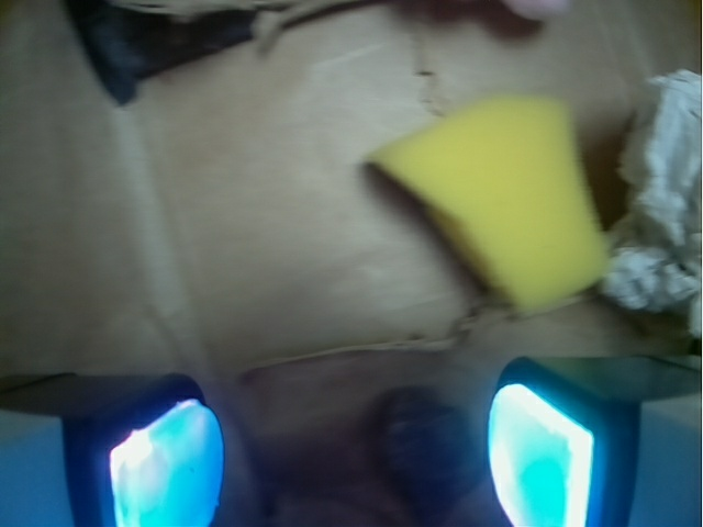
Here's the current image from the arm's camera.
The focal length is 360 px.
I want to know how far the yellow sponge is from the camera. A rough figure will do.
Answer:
In camera coordinates, the yellow sponge has a depth of 86 mm.
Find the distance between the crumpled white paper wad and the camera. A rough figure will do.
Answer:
In this image, the depth of the crumpled white paper wad is roughly 75 mm.
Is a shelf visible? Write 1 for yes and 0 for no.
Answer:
0
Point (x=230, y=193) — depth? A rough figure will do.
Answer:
Seen from the camera, point (x=230, y=193) lies at a depth of 118 mm.
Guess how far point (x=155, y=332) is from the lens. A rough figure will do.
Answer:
In camera coordinates, point (x=155, y=332) has a depth of 121 mm.
